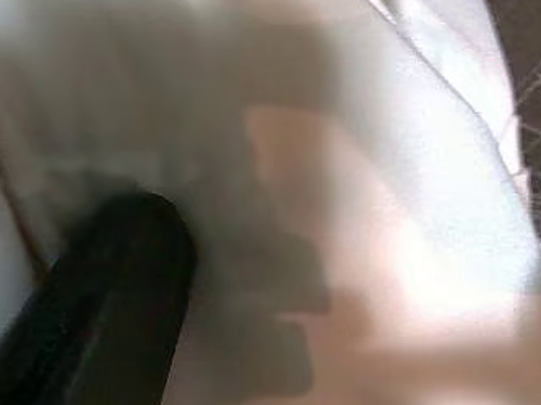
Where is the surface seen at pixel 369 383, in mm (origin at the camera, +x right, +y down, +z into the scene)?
(16, 29, 105)

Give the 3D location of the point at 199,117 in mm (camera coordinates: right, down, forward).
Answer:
(-10, -13, 101)

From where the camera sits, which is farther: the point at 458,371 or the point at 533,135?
the point at 533,135

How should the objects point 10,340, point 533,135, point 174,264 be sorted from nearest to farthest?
point 10,340 → point 174,264 → point 533,135

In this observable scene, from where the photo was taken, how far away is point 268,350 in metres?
0.10

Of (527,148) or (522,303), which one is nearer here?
(522,303)

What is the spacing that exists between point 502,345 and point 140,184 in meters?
0.06

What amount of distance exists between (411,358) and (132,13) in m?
0.07

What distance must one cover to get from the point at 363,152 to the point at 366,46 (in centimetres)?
1.6

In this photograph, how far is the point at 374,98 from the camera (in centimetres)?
10.0

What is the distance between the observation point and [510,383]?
103 millimetres

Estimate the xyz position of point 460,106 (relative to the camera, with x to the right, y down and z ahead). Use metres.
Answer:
(0.030, -0.015, 0.100)

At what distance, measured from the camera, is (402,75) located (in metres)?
0.10

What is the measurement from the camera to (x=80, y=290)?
0.239 feet

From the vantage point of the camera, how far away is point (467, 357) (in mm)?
103

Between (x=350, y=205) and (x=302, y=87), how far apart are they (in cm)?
2.0

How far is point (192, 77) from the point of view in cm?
10.0

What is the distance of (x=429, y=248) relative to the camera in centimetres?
10.1

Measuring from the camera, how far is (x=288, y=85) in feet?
0.33

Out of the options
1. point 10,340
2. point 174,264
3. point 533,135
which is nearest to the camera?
point 10,340

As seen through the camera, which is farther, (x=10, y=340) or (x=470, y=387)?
(x=470, y=387)

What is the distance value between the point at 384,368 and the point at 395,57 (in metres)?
0.05
